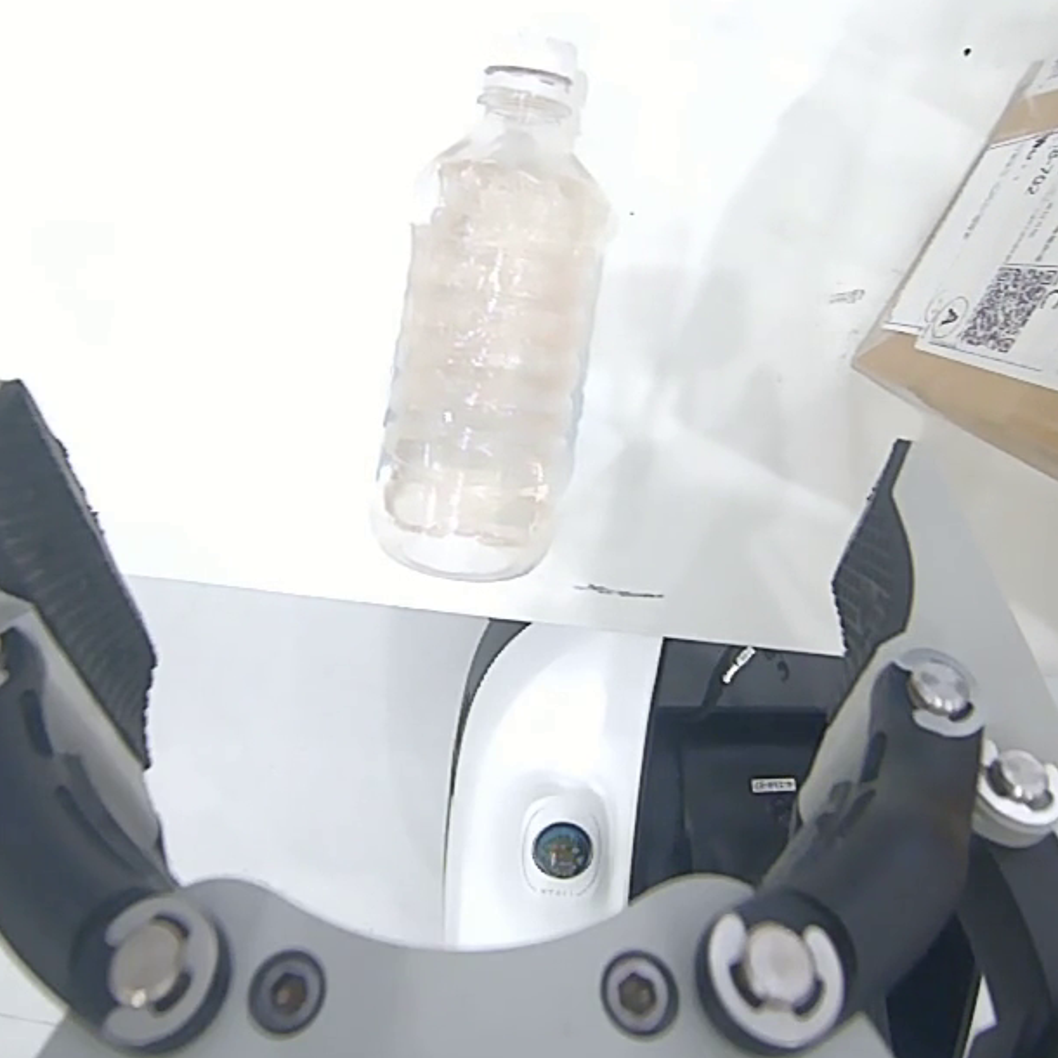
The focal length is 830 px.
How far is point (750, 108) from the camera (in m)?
0.30
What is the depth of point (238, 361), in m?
0.33
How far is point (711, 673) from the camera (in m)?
0.64
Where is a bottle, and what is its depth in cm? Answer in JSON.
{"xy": [514, 226], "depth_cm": 26.5}
